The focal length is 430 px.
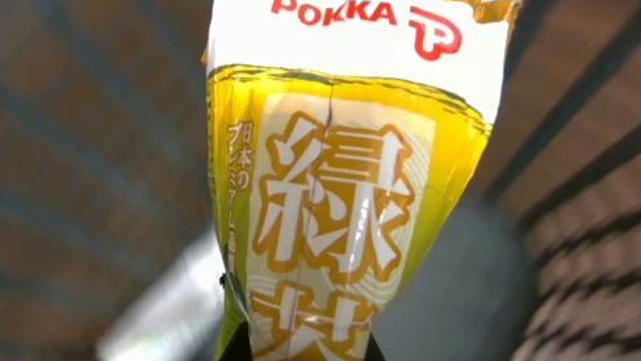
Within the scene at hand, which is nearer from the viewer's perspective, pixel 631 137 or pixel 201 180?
pixel 631 137

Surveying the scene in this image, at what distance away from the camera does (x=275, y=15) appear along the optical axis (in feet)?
0.23

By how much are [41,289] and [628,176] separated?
29.9 cm

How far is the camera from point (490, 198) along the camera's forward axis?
0.964 ft

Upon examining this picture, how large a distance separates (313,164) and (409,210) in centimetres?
1.6

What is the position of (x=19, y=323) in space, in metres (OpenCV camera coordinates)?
(-0.165, 0.078, 0.218)

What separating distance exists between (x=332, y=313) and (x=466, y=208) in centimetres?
28.2

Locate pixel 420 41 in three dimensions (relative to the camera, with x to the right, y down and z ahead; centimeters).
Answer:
(1.5, -2.1, 6.7)

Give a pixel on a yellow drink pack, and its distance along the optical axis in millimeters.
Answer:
[355, 154], 64 millimeters

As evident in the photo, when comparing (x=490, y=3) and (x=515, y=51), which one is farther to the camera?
(x=515, y=51)

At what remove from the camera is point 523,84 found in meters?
0.20

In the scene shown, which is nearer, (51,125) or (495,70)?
(495,70)

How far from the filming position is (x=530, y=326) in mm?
286

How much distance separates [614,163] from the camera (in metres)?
0.20

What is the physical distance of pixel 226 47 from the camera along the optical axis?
0.07 meters

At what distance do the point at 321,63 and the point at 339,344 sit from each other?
0.04 metres

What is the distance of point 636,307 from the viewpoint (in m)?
0.19

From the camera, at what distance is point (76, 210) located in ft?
0.72
